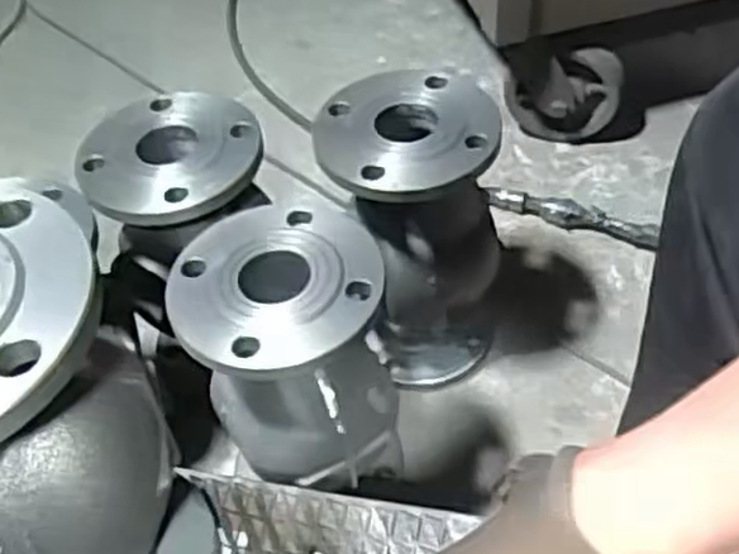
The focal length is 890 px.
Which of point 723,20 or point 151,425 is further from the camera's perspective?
point 723,20

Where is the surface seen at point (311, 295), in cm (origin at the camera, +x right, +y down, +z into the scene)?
(-4.0, 1.3, 61.2)

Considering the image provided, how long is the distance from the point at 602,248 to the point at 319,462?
476 mm

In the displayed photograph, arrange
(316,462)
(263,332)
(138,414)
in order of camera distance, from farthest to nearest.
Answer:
(316,462)
(263,332)
(138,414)

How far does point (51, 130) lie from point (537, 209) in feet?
2.198

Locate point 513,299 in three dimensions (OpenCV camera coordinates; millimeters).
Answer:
(155, 24, 962)

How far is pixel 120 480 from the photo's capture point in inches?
16.59

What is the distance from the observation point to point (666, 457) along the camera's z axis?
12.31 inches

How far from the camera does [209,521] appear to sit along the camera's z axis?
22.86 inches

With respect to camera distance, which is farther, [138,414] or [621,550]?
[138,414]

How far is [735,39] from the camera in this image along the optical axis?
1337 millimetres

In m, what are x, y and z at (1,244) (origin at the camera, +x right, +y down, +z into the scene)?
(-0.160, -0.014, 0.386)

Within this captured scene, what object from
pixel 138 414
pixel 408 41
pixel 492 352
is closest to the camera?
pixel 138 414

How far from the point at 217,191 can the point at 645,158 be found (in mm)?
619

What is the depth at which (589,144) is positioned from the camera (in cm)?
112.1

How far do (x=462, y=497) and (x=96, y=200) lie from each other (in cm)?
41.4

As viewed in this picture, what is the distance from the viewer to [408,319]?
0.817 m

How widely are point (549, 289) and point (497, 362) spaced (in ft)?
0.394

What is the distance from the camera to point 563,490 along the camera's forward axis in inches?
12.73

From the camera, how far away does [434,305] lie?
80.9 centimetres

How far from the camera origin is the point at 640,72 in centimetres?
133.0

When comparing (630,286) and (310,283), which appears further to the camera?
(630,286)

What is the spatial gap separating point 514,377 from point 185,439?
33.1 centimetres
